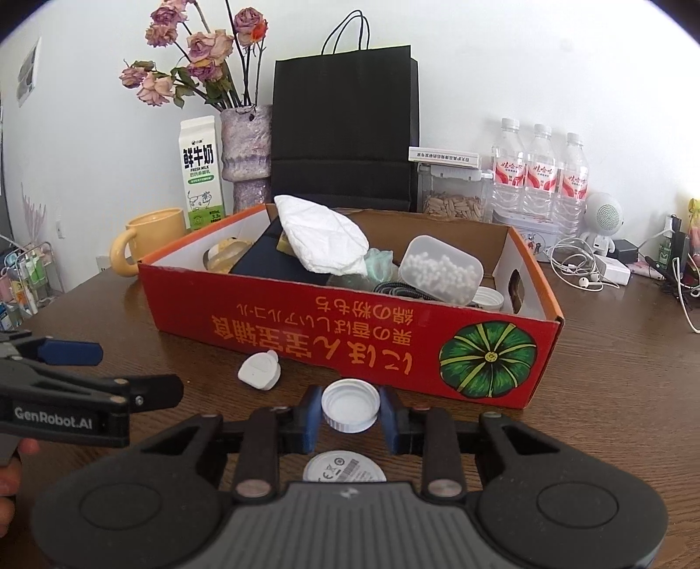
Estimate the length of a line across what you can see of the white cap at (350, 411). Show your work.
True size: about 2.3 cm
Opposite edges: (350, 378), (350, 433)
Size in pixels = 433 - 378 = 55 px
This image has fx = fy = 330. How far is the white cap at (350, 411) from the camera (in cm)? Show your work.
Distance from the camera = focal length * true size / size in pixels = 330 * 2.3 / 55 = 13.8 cm
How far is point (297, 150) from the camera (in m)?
0.516
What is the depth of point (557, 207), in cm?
47.1
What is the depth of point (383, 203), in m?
0.510
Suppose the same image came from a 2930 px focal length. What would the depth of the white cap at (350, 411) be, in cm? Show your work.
Distance from the camera = focal length * true size / size in pixels = 2930 * 2.3 / 55 = 122.5 cm
